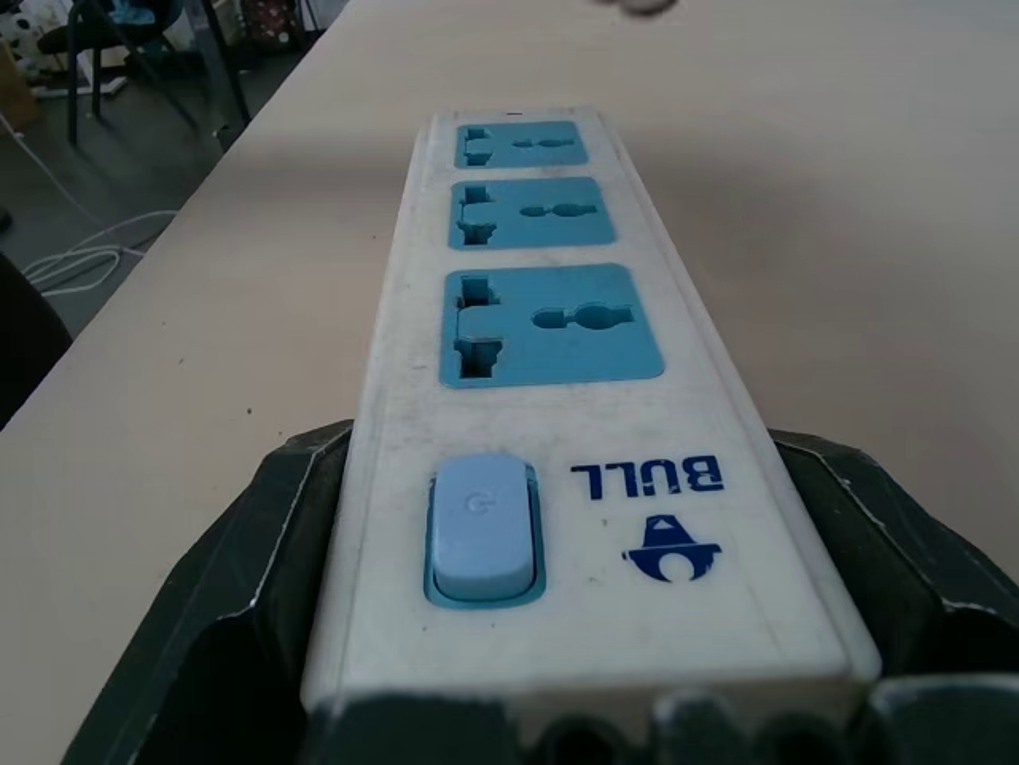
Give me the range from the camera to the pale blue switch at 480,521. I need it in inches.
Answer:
About 2.6 in.
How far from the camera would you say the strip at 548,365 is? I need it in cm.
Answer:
About 8.6 cm.
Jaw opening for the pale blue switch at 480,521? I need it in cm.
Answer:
About 1.0 cm.
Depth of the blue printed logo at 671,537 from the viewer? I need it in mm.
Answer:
About 65 mm.
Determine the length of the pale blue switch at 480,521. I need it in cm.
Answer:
About 1.6 cm.
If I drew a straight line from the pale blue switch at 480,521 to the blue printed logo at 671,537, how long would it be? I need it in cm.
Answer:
About 2.0 cm.
